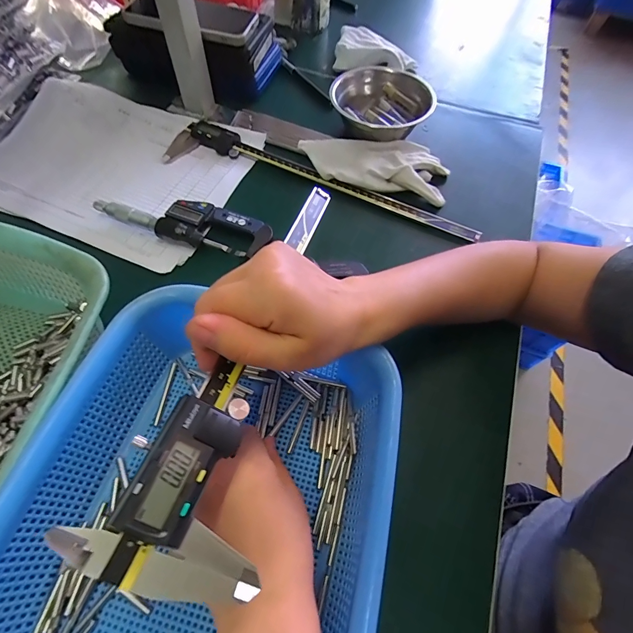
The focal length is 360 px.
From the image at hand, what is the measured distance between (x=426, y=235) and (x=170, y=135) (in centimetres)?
34.2

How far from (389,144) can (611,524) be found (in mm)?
412

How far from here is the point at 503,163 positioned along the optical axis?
45.5 centimetres

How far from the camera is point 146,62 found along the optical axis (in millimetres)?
456

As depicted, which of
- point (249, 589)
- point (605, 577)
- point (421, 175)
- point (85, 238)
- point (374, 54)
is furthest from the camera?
point (374, 54)

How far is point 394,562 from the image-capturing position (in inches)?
15.17

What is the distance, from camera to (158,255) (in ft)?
1.222

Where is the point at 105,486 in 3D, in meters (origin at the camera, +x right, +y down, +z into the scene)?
(-0.152, 0.123, 0.260)

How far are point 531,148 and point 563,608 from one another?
0.496 meters

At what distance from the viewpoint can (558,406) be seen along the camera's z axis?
99.9 cm

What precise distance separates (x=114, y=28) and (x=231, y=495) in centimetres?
55.2

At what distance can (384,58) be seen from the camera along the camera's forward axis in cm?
52.1

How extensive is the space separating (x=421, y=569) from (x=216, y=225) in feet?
1.399

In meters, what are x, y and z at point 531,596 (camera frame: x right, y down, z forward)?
(0.169, 0.220, 0.283)

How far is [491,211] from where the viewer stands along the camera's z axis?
0.445 m

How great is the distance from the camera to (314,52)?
611 mm

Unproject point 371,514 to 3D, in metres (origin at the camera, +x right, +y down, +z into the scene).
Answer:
(0.032, 0.116, 0.211)

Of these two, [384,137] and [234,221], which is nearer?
[234,221]

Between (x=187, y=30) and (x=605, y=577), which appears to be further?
(x=187, y=30)

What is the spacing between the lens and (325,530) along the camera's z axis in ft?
0.833

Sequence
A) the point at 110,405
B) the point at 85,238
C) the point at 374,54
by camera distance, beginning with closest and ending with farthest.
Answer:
the point at 110,405 < the point at 85,238 < the point at 374,54

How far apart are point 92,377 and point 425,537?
372 mm
